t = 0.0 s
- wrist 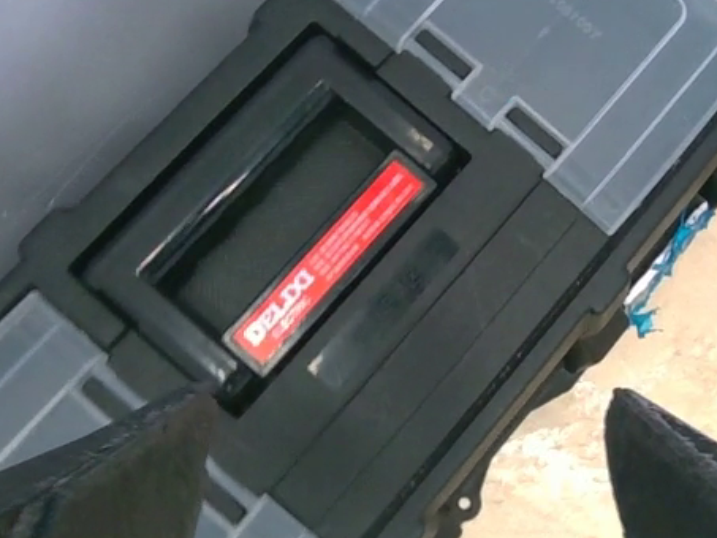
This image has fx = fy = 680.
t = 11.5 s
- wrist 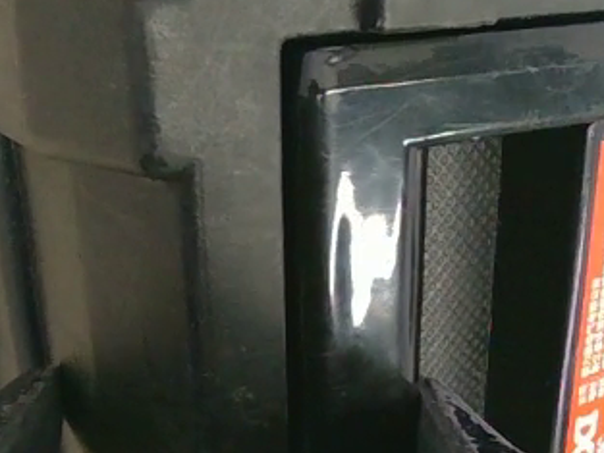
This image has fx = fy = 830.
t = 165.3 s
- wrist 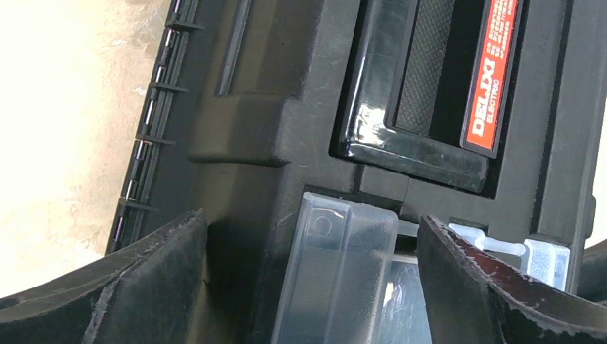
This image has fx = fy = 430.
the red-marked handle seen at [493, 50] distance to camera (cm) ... 16.4
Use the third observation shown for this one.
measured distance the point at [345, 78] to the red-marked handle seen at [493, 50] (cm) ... 7.3
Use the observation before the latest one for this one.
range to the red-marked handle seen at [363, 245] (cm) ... 11.7
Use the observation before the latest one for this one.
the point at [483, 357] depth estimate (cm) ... 15.1
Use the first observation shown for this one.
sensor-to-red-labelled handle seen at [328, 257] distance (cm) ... 24.8
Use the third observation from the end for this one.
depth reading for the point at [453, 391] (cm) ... 23.7
